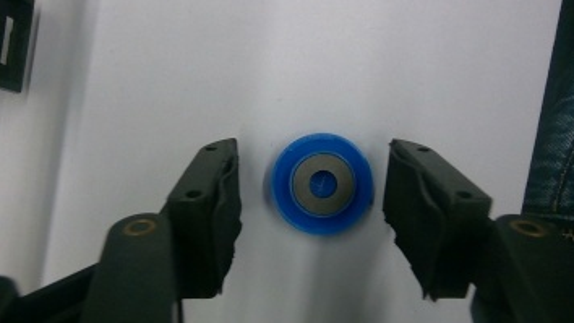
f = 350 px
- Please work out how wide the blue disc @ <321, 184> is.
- 2.9 cm
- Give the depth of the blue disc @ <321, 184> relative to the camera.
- 10.3 cm
